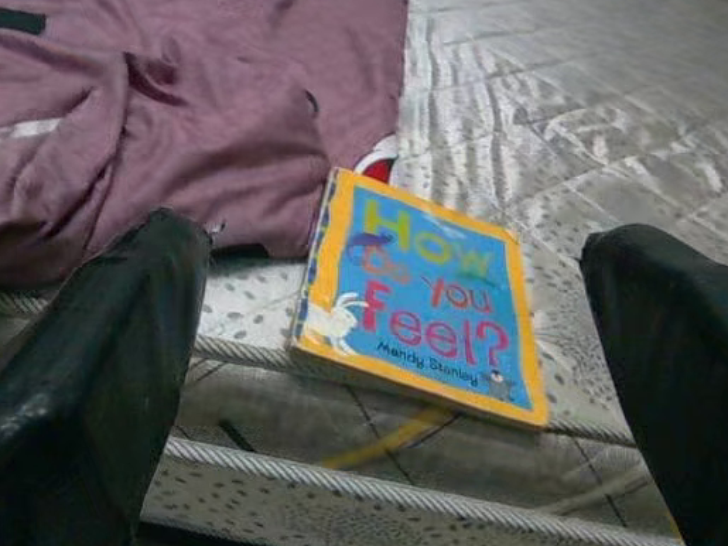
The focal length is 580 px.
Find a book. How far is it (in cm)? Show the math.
Location: (414, 292)
Opposite edges: (311, 256), (532, 334)
Apparent size = √((532 − 311)² + (334 − 256)²) = 234 px
Actual size ≈ 16.5 cm
Distance = focal length × actual size ÷ apparent size = 580 × 16.5 ÷ 234 = 40.9 cm
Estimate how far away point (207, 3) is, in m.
0.644
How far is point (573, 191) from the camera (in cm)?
57.2
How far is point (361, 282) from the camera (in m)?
0.381
